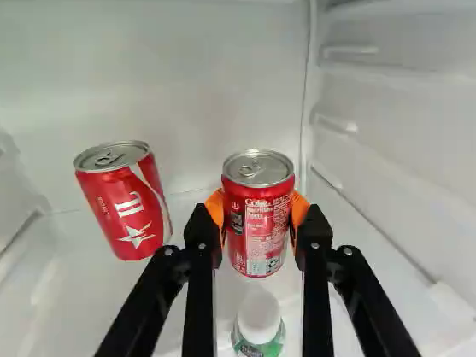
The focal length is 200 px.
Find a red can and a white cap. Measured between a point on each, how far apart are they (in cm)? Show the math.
Red can: pixel (116, 172), depth ≈ 14.8 cm
White cap: pixel (258, 316), depth ≈ 19.1 cm
Offset across the image ≈ 17.1 cm
Depth offset = 19.1 - 14.8 = 4.3 cm
Distance = √(offset across the image² + depth offset²) = √(17.1² + 4.3²) = 17.6 cm
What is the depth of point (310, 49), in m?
0.28
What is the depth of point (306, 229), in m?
0.14
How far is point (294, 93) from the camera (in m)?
0.31
